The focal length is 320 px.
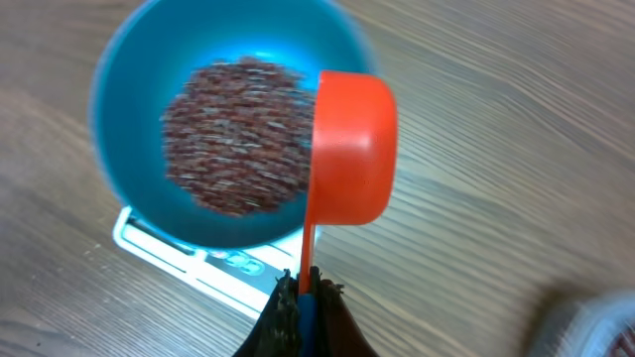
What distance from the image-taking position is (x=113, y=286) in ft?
0.918

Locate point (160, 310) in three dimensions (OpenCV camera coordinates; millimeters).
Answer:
(-134, 116, 277)

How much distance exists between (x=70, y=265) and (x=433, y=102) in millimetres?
352

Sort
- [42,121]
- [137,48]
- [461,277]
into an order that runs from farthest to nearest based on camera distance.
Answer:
[42,121]
[461,277]
[137,48]

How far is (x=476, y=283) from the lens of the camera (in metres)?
0.272

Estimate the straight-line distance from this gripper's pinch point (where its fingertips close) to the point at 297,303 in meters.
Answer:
0.021

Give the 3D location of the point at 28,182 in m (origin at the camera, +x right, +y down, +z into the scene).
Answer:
(-0.260, 0.006, 0.290)

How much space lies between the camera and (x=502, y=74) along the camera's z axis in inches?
11.29

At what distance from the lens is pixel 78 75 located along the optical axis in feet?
0.975

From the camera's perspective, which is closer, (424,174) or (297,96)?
(297,96)

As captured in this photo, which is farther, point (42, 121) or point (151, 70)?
point (42, 121)

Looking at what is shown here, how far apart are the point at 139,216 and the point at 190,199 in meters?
0.046

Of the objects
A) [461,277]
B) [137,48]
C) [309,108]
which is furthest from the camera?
[461,277]

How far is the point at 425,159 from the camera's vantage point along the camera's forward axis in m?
0.282

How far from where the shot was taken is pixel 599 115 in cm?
28.1

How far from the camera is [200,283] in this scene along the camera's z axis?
0.263 metres

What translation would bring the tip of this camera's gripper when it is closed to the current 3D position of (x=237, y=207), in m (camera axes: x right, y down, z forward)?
(-0.055, -0.013, 0.134)

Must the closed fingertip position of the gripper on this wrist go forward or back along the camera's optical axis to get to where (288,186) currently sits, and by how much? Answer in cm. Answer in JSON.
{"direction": "forward", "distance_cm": 13.6}

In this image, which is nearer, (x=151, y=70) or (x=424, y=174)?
(x=151, y=70)

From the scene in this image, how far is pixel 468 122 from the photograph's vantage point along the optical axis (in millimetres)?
284

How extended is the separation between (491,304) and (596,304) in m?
0.074

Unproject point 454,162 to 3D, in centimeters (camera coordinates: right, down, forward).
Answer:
(12.2, -1.3, 28.1)

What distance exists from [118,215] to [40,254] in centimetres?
7.8

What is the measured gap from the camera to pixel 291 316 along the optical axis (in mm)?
68

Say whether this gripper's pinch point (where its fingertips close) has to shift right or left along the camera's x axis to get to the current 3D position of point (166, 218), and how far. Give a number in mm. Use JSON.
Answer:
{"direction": "left", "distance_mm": 90}

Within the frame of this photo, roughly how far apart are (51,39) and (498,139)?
16.63 inches

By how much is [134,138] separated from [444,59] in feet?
0.858
